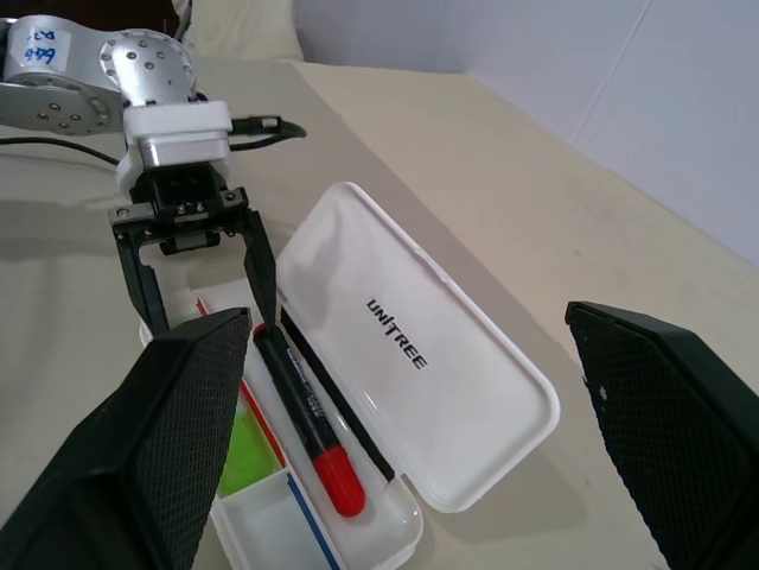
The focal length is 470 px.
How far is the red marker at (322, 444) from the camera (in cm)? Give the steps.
Physical size ≈ 12.3 cm
Endpoints: (262, 324), (356, 513)
Apparent size = √((356 - 262)² + (513 - 324)²) = 211 px
Depth = focal length · physical size / apparent size = 470 · 12.3 / 211 = 27.4 cm
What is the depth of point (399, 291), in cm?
27.3
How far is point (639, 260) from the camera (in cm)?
50.1
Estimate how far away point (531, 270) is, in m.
0.444
